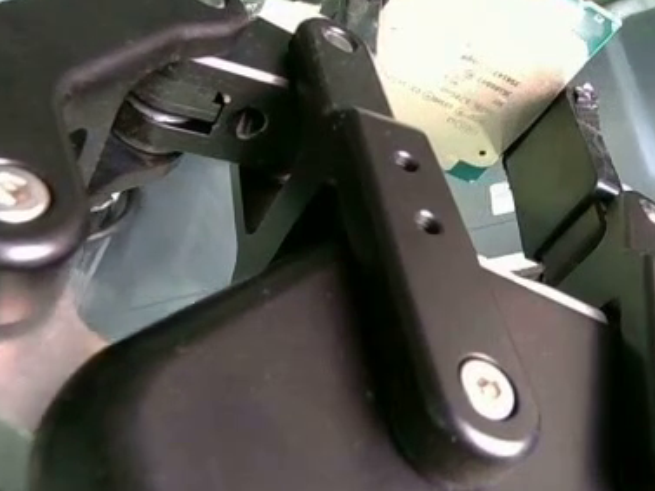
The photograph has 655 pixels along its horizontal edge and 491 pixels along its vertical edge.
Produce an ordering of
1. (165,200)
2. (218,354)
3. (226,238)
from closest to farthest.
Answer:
(218,354)
(226,238)
(165,200)

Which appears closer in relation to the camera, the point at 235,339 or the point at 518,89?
the point at 235,339

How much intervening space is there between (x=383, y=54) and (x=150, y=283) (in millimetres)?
185

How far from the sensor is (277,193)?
0.383 ft

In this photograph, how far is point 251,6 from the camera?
0.320 meters

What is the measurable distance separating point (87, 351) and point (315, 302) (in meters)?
0.023

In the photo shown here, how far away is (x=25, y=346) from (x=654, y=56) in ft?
0.881

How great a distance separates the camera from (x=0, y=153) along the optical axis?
0.068 meters

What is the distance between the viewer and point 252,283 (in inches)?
3.00

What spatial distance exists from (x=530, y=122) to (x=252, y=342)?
0.353ft

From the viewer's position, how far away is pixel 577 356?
0.286 ft

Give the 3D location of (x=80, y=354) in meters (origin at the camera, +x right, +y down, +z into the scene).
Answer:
(-0.023, 0.010, 0.070)

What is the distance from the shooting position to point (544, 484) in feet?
0.229

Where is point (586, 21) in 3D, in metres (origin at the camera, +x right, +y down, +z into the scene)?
(0.054, -0.047, 0.137)

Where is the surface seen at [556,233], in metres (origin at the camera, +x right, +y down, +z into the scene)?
(0.047, -0.002, 0.137)

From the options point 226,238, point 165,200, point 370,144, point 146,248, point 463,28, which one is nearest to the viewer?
point 370,144

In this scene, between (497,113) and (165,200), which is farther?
(165,200)

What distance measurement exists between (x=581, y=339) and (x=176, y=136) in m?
0.067

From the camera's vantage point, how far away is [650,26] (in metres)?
0.278

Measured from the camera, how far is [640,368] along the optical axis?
8.4 cm

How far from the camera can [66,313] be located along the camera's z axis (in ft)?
0.237

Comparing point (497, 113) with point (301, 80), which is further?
point (497, 113)

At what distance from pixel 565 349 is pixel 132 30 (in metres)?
0.070
